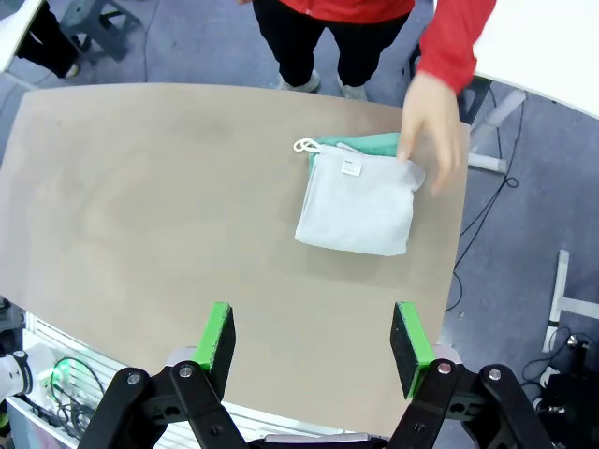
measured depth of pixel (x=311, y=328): 0.57 m
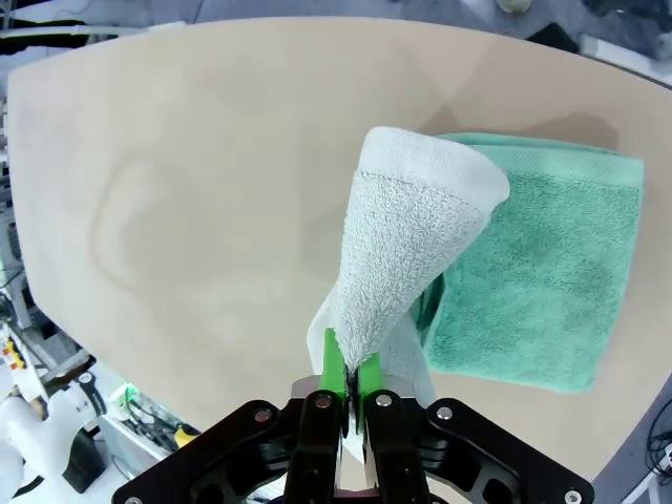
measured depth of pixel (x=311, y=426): 0.10 m
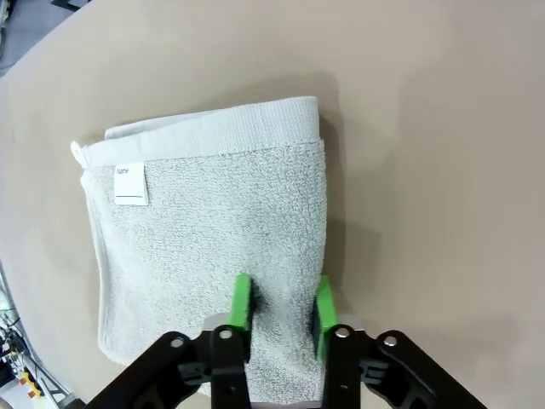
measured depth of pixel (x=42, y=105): 0.25 m
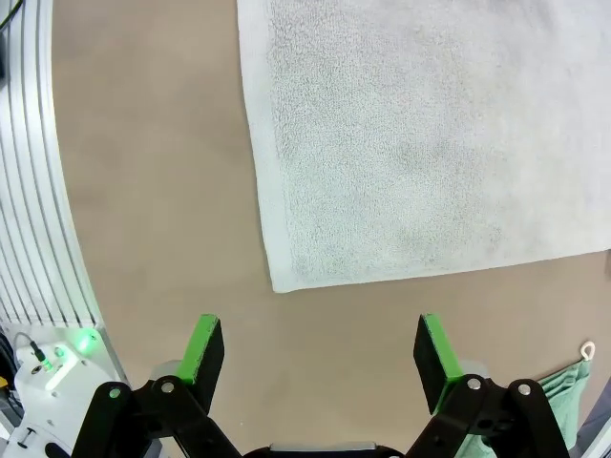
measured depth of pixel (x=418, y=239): 0.23 m
